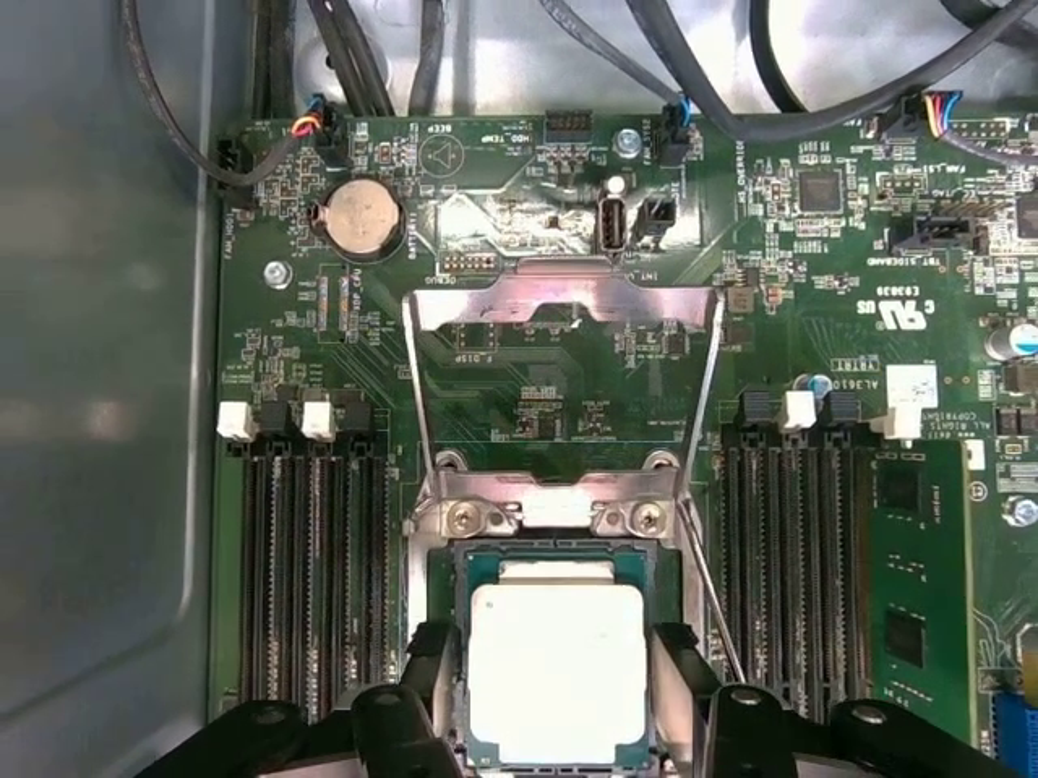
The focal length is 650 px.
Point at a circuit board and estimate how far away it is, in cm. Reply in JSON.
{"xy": [870, 258], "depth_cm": 17.0}
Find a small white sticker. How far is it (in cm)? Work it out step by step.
Location: (910, 381)
Endpoints: (886, 386), (938, 386)
Span in the image = 938 - 886 = 52 px
Physical span ≈ 1.4 cm
Depth = focal length · physical span / span in the image = 650 · 1.4 / 52 = 17.5 cm
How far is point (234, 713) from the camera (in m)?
0.102
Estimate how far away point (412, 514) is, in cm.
16.7
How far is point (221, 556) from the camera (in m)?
0.167
